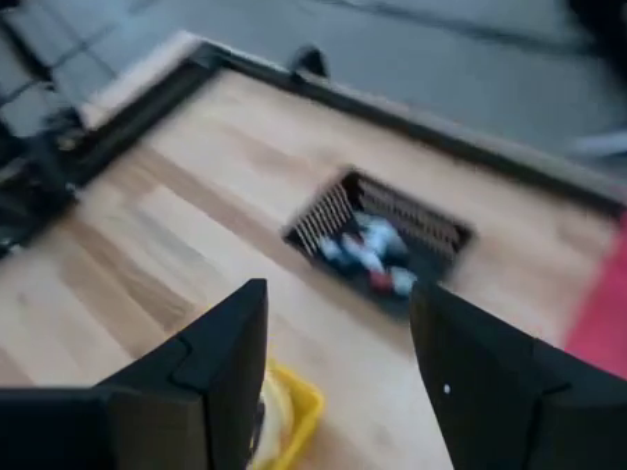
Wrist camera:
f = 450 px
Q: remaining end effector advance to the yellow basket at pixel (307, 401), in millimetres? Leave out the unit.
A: 190
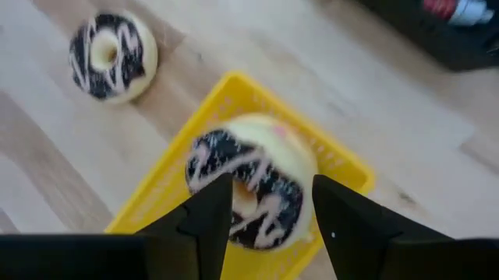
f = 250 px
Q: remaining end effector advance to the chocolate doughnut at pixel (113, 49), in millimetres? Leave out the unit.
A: 137
